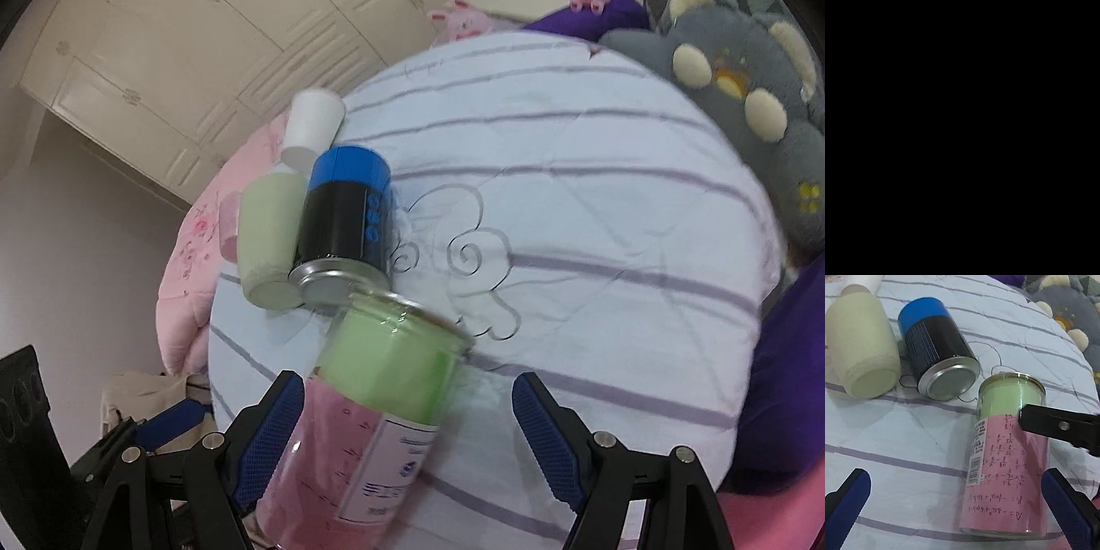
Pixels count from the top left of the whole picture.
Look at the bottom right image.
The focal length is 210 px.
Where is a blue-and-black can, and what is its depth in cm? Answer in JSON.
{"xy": [939, 350], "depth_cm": 18.2}
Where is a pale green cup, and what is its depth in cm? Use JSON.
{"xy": [864, 347], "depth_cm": 17.2}
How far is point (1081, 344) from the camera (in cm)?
65.3
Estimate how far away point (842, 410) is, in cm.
19.7
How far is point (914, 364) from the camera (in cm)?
19.7
